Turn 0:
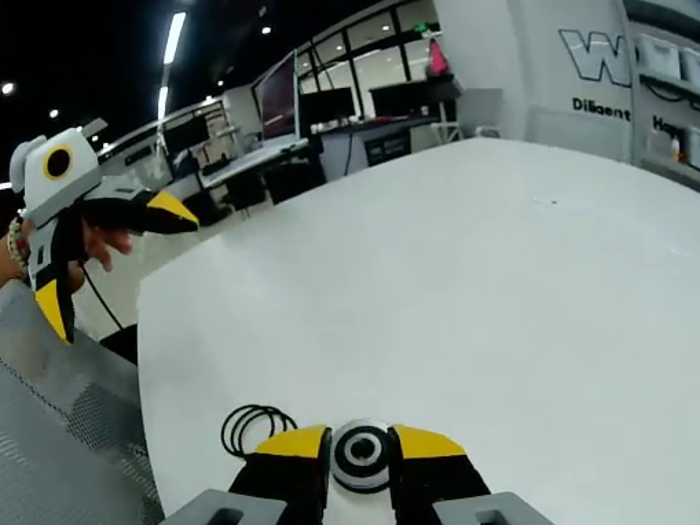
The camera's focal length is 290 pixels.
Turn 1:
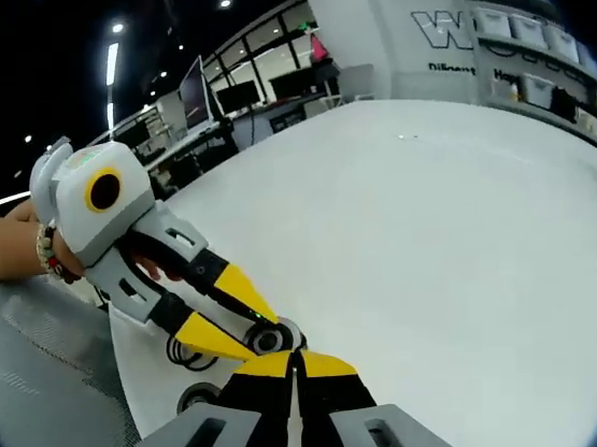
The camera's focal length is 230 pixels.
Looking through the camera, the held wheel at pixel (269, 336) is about 0.129 m away.
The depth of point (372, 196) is 0.264 m.
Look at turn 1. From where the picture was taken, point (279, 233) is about 0.254 m away.
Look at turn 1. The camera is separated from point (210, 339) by 0.110 m.
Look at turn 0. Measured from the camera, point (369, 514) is 0.109 m away.
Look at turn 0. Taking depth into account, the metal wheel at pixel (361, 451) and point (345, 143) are 2.070 m apart.
